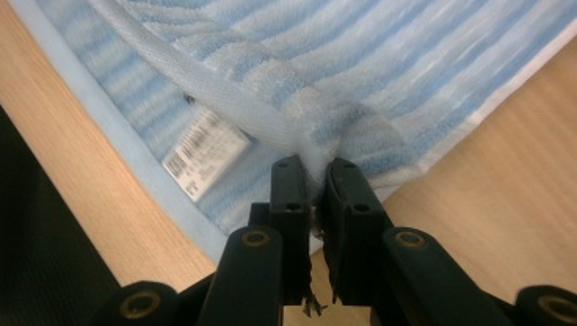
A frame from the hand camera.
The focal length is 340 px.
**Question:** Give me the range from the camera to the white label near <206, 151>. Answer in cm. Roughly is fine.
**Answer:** The camera sees the white label near <206, 151> at a depth of 16 centimetres.

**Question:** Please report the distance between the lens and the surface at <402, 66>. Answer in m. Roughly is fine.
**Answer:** The estimated depth of the surface at <402, 66> from the camera is 0.17 metres.

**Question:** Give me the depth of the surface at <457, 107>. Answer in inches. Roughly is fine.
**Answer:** The camera sees the surface at <457, 107> at a depth of 7 inches.

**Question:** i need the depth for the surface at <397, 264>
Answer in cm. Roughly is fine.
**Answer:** The surface at <397, 264> sits 7 centimetres from the camera.

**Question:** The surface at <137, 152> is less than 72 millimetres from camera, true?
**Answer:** nope

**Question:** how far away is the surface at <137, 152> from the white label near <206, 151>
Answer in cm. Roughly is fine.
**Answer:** The vector from the white label near <206, 151> to the surface at <137, 152> has a length of 4 centimetres.

